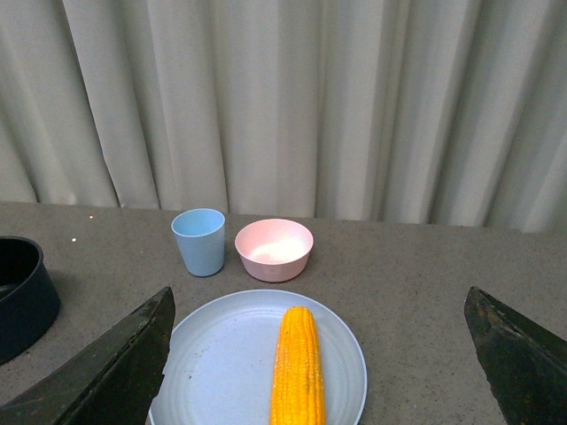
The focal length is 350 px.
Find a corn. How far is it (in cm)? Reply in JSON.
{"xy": [298, 390], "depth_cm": 32.2}
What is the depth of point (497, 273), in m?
0.541
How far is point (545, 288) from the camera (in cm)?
51.1
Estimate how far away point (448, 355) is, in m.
0.413
